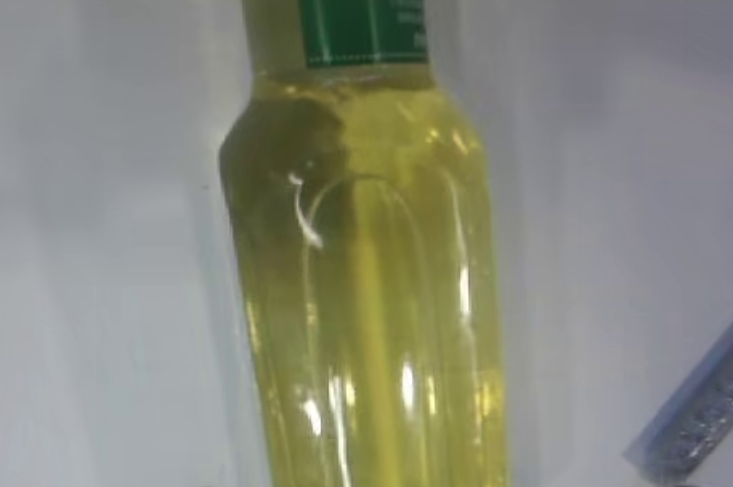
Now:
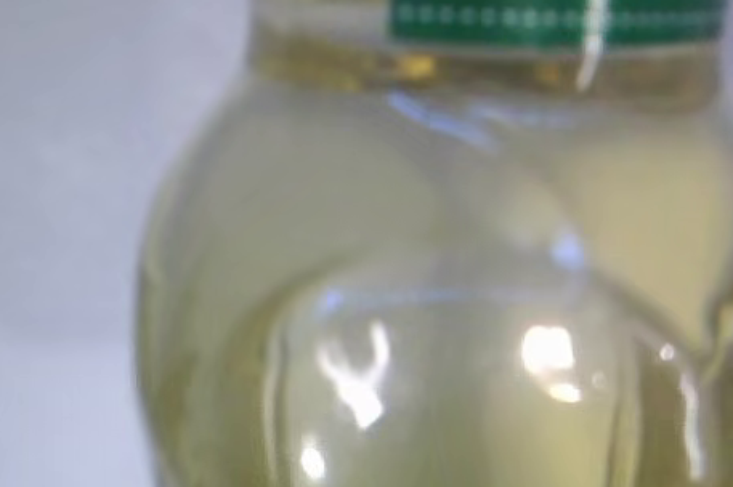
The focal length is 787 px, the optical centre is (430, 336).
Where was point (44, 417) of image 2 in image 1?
[17, 320]
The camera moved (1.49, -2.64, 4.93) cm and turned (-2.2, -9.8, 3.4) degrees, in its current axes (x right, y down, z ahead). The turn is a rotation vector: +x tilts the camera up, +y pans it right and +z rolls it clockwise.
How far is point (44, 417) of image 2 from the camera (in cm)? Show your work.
Same point in image 1: (17, 320)
Lens distortion: small
Corrected for the turn = (17, 320) rotated by (2.2, 9.8, -3.4) degrees = (175, 311)
Parallax in x = 175 − 44 = 131 px
Pixels from centre = 175 − 430 = -255 px
Depth = (focal length × move right − pixels from centre × move ahead) / parallax = (787 × 1.49 − (-255) × 4.93) / 131 = (1172.63 − (-1257.15)) / 131 = 2429.78 / 131 = 18.5 cm
